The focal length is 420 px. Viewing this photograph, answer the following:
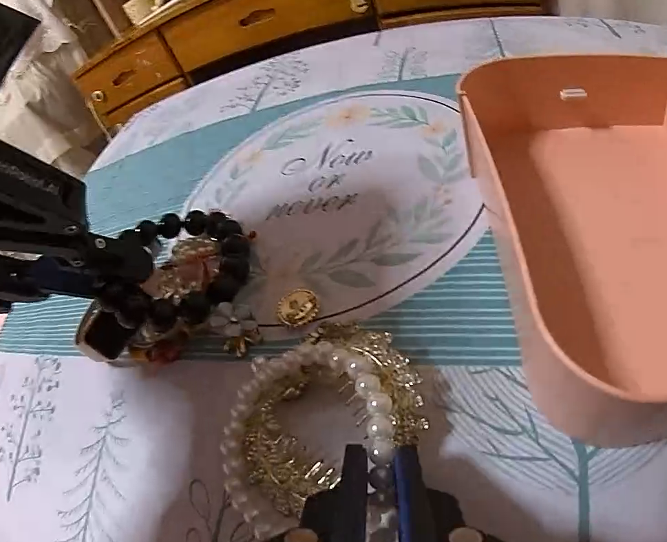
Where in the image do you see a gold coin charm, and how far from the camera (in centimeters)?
(297, 306), 18.0 centimeters

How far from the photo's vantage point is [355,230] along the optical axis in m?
0.204

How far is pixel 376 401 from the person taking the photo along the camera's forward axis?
0.125m

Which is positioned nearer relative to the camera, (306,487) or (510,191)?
(306,487)

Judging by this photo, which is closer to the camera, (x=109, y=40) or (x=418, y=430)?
(x=418, y=430)

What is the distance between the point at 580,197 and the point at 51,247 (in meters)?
0.223

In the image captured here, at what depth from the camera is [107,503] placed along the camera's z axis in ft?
0.516

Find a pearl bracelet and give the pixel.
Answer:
[323,417]

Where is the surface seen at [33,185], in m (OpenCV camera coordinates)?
(-0.103, -0.034, 0.117)

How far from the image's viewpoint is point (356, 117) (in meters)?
0.274

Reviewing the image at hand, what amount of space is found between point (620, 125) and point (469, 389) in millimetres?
181

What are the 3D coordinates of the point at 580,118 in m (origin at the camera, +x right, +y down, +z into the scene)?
(0.131, -0.090, 0.194)

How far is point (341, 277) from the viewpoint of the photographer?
18.7cm

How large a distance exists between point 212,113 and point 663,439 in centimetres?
41.3

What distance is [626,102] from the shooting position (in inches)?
7.06

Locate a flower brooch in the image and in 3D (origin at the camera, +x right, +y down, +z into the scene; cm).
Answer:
[239,327], at (-4.3, 2.4, 18.6)

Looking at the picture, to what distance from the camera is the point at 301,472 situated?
132 millimetres

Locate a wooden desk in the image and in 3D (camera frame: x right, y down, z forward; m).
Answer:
(309, 3), at (-0.065, -0.566, 0.759)

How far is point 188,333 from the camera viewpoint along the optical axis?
0.193 m

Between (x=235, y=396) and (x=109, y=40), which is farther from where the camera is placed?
(x=109, y=40)

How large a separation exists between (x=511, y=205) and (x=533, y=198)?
0.012 m
